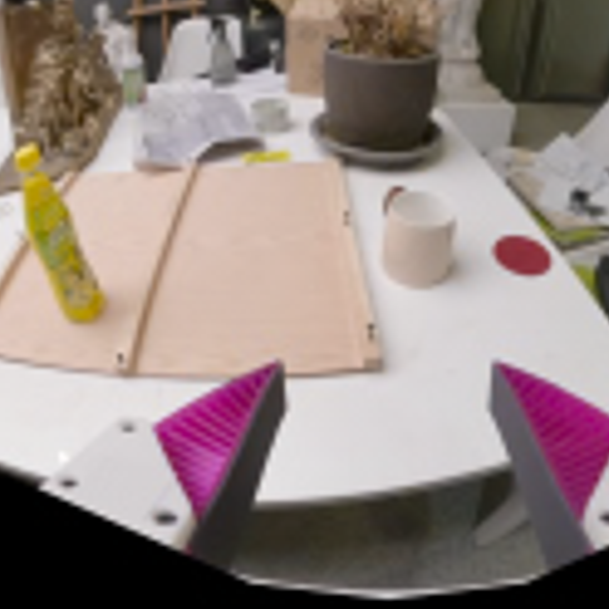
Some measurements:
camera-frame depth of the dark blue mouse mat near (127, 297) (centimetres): not in frame
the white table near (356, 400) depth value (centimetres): 43.5
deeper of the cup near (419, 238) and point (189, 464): cup near (419, 238)
